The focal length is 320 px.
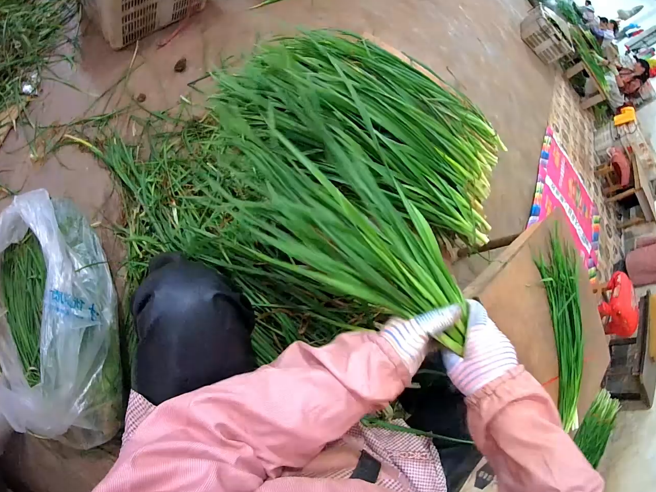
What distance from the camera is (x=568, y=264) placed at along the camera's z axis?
2.099 feet

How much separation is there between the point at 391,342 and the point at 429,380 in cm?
32.4

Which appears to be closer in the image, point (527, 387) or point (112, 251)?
point (527, 387)

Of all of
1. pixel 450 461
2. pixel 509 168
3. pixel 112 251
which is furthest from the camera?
pixel 509 168

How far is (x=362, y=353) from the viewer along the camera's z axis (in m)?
0.318

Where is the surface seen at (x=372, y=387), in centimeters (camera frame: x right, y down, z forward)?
(4.2, 14.3, 29.5)

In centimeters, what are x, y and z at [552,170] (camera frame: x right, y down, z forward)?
(130.9, -44.4, 147.8)

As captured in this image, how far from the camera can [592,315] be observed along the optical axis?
0.665 meters

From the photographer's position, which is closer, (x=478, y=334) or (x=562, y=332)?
(x=478, y=334)

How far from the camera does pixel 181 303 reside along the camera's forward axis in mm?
283

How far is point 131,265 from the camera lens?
638 millimetres

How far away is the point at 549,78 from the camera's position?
197.6cm

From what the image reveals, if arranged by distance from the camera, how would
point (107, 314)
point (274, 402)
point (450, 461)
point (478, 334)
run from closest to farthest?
1. point (274, 402)
2. point (478, 334)
3. point (450, 461)
4. point (107, 314)

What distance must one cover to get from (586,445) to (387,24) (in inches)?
94.66

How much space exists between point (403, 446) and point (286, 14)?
4.458ft

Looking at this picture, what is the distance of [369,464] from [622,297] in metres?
1.521

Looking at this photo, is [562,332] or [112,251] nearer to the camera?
[562,332]

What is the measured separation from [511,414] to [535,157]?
1.581m

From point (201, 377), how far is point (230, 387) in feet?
0.173

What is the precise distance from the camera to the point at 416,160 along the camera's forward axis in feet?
1.627

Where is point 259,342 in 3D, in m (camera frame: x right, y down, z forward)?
(-0.121, 0.166, 0.521)

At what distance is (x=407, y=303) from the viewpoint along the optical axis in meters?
0.342

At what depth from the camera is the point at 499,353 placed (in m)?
0.316
